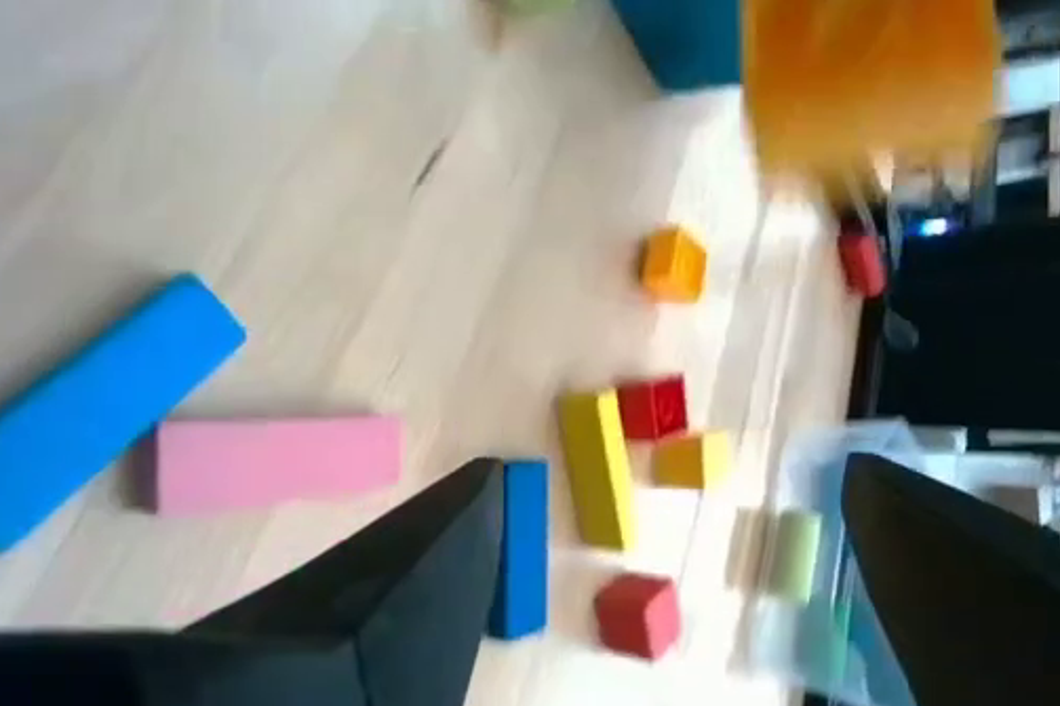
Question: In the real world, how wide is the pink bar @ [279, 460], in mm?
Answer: 25

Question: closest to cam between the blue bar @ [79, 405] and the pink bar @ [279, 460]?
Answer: blue bar

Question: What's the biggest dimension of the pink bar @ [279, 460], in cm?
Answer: 7.5

